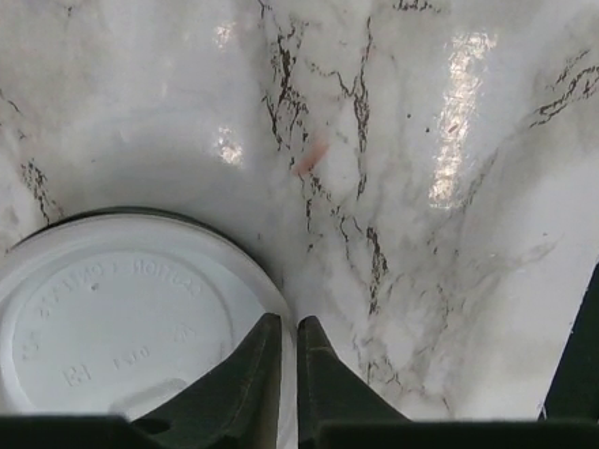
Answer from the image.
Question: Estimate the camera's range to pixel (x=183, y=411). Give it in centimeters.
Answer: 8.0 cm

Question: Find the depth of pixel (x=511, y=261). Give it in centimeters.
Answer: 16.2 cm

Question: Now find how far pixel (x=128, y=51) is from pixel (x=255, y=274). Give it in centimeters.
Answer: 6.9 cm

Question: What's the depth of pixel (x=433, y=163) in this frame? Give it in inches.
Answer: 6.0 in

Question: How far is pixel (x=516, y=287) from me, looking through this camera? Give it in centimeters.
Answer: 16.6 cm

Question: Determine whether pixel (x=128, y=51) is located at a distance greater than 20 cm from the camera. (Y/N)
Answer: N

